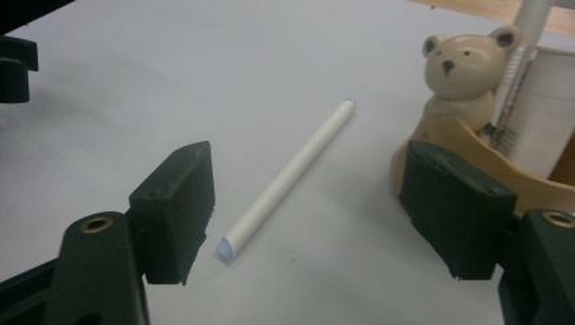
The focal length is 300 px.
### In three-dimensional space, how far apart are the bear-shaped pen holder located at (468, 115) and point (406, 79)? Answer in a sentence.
The segment joining the bear-shaped pen holder located at (468, 115) and point (406, 79) has a length of 15 centimetres.

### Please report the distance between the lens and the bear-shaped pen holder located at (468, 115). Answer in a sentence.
The image puts the bear-shaped pen holder located at (468, 115) at a depth of 12 centimetres.

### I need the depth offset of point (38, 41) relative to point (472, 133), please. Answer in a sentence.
The camera's distance to point (38, 41) is greater than its distance to point (472, 133) by 21 centimetres.

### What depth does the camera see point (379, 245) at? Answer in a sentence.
The camera is separated from point (379, 245) by 17 centimetres.

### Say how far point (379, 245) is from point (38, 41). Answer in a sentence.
Between point (379, 245) and point (38, 41), the distance is 41 centimetres.

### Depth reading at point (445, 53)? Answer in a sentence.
Along the camera's viewing axis, point (445, 53) is 11 centimetres out.

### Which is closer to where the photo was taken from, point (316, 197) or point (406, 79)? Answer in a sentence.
Measured from the camera, the closer of point (316, 197) and point (406, 79) is point (316, 197).

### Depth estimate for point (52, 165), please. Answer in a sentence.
The distance from the camera to point (52, 165) is 22 centimetres.

